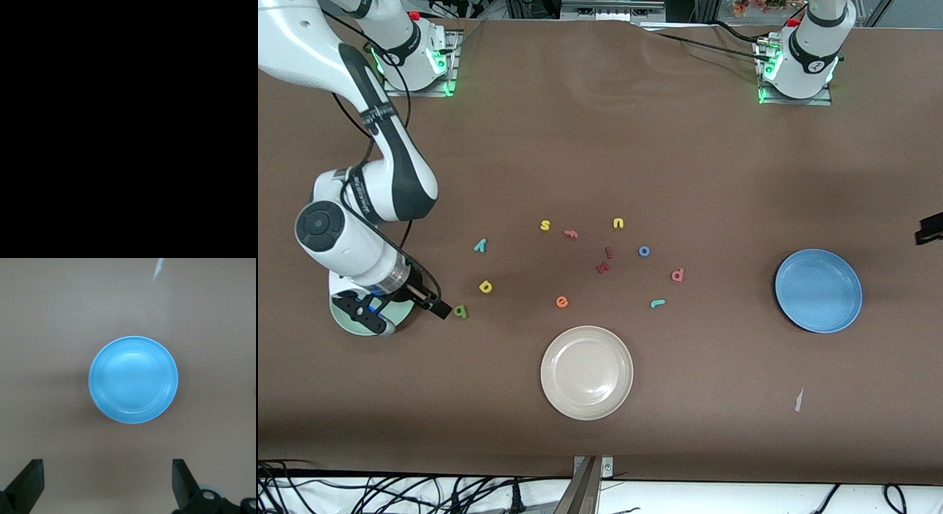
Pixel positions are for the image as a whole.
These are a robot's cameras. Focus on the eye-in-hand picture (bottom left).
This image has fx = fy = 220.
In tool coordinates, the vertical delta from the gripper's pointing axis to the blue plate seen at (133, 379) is 1.4 in up.
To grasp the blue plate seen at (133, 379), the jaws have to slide right.
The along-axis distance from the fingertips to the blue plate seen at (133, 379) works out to 13.3 in.
